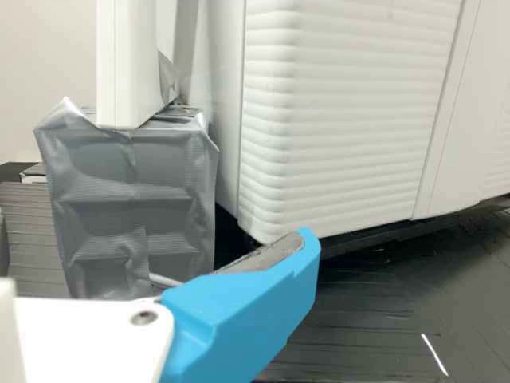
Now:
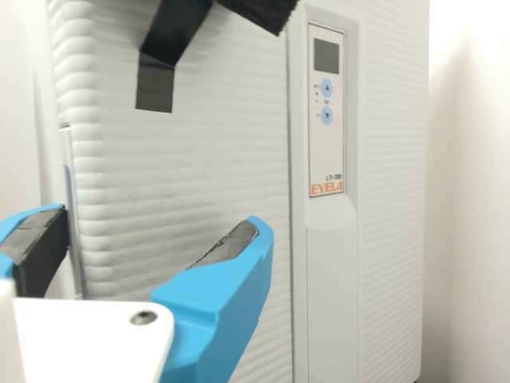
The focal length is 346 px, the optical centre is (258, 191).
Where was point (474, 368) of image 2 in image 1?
out of view
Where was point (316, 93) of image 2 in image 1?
out of view
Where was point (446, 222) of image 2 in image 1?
out of view
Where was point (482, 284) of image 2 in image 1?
out of view
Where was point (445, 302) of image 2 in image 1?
out of view
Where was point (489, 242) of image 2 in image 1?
out of view
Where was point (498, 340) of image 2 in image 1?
out of view
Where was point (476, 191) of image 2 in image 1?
out of view
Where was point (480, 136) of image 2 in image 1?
out of view
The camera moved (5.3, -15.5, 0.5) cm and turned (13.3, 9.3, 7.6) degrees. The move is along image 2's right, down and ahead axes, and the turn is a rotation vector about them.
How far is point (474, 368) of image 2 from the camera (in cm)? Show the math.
Same point in image 1: out of view, so can't triangulate
Estimated depth ≈ 33.5 cm
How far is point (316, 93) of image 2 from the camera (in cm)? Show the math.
Same point in image 1: out of view, so can't triangulate
Estimated depth ≈ 22.2 cm
